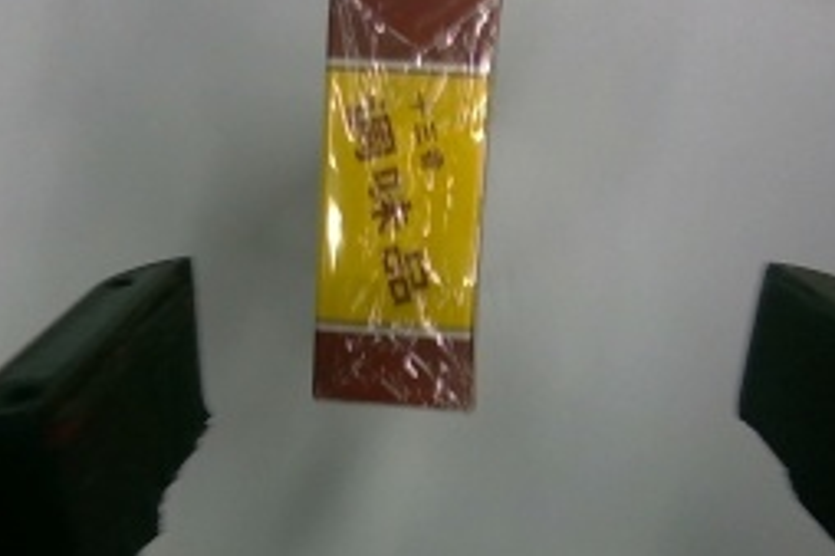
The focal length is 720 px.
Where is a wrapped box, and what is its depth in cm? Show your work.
Position in the image: (405, 192)
Edge pixels: (320, 187), (484, 197)
Apparent size = sqrt((484 - 320)^2 + (197 - 187)^2) = 164 px
Real size ≈ 2.2 cm
Depth = focal length * real size / apparent size = 720 * 2.2 / 164 = 9.7 cm
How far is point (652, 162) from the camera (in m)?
0.215
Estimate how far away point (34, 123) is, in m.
0.219
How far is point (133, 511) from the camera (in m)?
0.082
